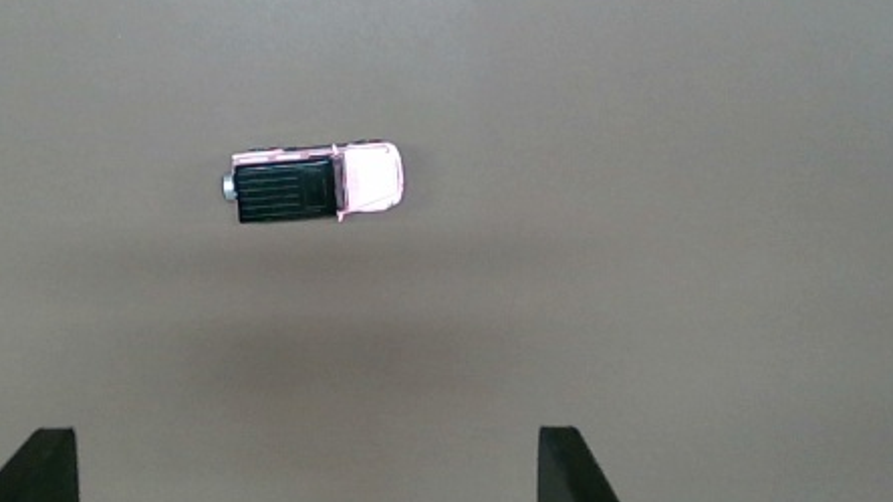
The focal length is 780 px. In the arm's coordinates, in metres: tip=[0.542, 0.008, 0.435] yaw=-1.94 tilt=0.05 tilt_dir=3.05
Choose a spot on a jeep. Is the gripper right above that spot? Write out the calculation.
Jeep: pixel (315, 184)
Spot straight below the gripper: (338, 155)
Error right in the picture ≈ -0.016 m
Error up in the picture ≈ -0.019 m
Picture right, in the arm's axes = (cos(yaw), sin(yaw)) = (cos(-1.94), sin(-1.94)) = (-0.361, -0.933)
Picture up, in the arm's axes = (-sin(yaw), cos(yaw)) = (0.933, -0.361)
Move = error right × picture right + error up × picture up = -0.016 × (-0.361, -0.933) + (-0.019) × (0.933, -0.361) = (-0.012, 0.022) m
Target = tip + move = (0.542, 0.008) + (-0.012, 0.022) = (0.530, 0.030) m
Distance to move = √((-0.012)² + 0.022²) = 0.025 m
Lined up (within 0.02 m)? 0.025 ≥ 0.02, so no
